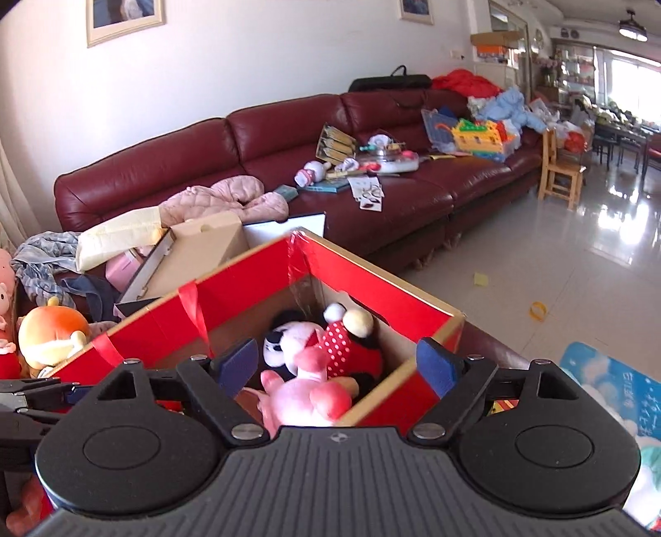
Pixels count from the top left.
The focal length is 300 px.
Can you tell me which is farther away, the spot at pixel column 449, row 135 or the spot at pixel column 439, row 76?
Answer:
spot at pixel column 439, row 76
The spot at pixel column 544, row 282 — depth, in m? A rough figure will do.
Answer:
1.3
camera to the spot at pixel column 588, row 201 distance pls
Give it in m. A rough figure will do.
Answer:
2.1
Less than 3 m between the lens and the spot at pixel column 434, row 278? Write 1 for yes and 0 for no.
Answer:
1
What's the camera depth reading for the spot at pixel column 92, row 379, in m? A rough figure will do.
Answer:
0.3
